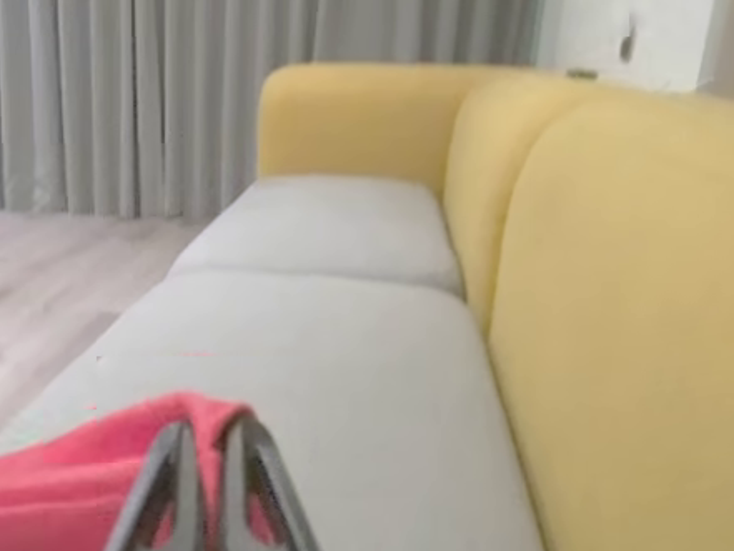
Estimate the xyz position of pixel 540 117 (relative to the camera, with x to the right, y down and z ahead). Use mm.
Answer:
(273, -252, 1461)

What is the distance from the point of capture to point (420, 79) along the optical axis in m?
2.635

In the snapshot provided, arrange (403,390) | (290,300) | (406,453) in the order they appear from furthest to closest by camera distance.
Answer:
(290,300), (403,390), (406,453)

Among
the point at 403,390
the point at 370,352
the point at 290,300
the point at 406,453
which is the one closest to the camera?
the point at 406,453

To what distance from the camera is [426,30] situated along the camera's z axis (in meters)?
3.469

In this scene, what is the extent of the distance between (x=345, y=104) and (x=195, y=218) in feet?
4.035

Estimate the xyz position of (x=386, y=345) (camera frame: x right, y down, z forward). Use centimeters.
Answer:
(2.4, 9.2, 109.0)

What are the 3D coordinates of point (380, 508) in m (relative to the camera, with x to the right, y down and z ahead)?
(0.012, 0.195, 0.683)

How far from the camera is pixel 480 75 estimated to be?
2.655m

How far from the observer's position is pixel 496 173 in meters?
1.503

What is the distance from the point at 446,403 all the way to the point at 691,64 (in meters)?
0.946

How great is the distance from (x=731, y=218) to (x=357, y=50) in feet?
9.912

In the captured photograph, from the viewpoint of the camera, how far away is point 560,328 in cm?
89.7

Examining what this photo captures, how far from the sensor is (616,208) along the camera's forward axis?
2.661ft

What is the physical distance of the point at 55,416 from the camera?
2.622 feet

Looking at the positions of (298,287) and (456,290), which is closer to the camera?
(298,287)

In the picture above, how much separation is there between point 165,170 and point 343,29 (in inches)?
36.90

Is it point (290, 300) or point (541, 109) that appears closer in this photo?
point (290, 300)

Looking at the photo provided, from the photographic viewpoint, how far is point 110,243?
308.9 centimetres

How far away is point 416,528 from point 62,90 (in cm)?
332.1

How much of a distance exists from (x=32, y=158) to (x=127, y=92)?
53.9cm

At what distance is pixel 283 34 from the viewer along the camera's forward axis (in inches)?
136.73
